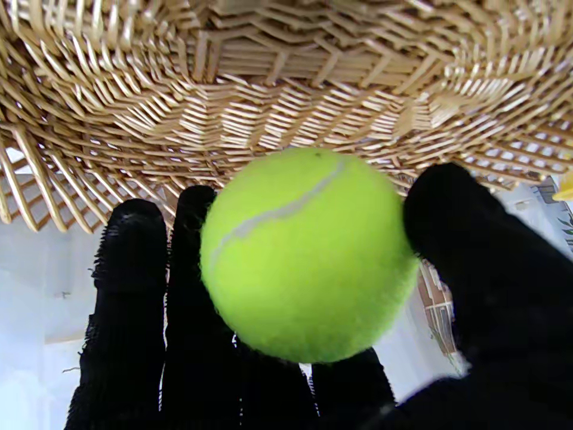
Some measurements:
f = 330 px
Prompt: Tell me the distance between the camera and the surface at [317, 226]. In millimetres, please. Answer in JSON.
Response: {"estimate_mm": 76}

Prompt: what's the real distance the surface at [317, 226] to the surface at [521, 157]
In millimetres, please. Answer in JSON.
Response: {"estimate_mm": 201}

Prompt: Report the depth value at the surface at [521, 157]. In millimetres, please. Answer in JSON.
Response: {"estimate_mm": 213}

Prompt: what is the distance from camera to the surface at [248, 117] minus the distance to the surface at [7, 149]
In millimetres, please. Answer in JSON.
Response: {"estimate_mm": 60}

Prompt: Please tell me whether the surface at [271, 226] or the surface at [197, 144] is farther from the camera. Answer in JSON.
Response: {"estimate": "surface at [197, 144]"}

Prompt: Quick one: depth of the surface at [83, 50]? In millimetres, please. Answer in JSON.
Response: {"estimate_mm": 128}

